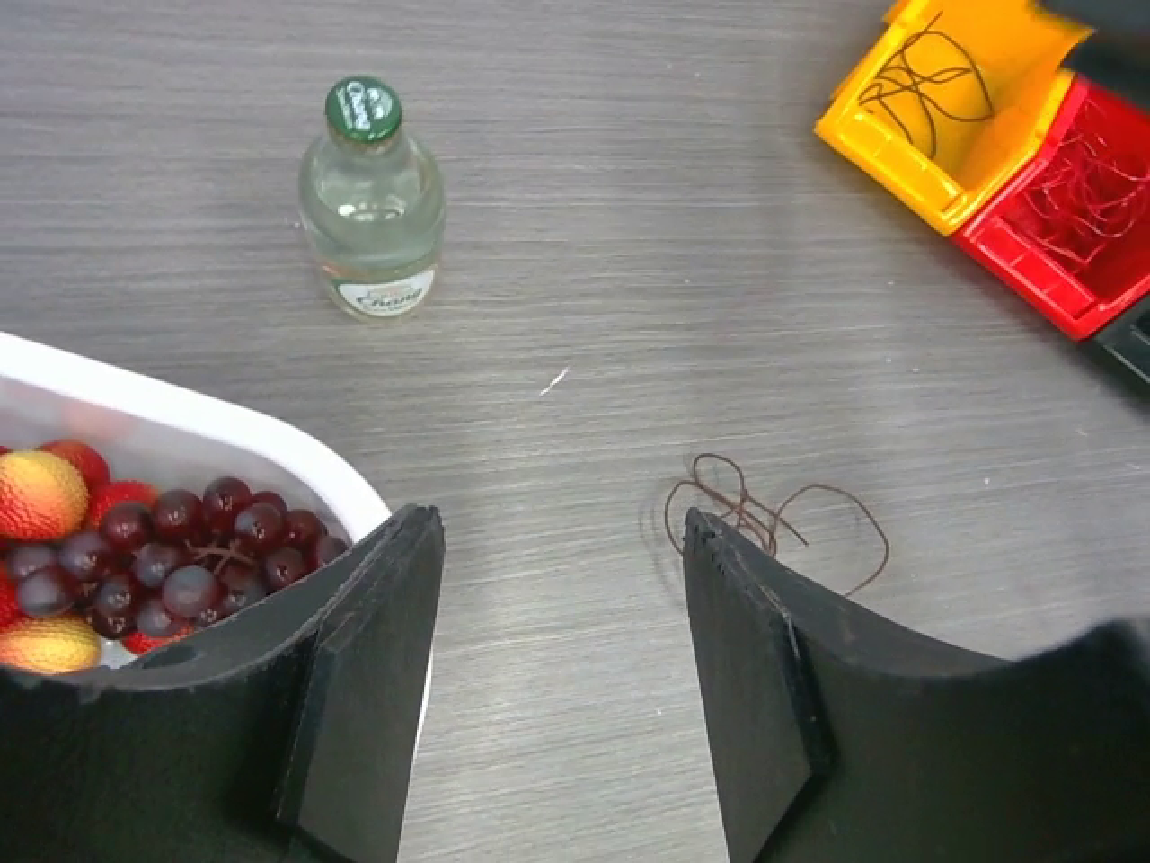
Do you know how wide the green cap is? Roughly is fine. 3 cm
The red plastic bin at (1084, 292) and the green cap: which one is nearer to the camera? the green cap
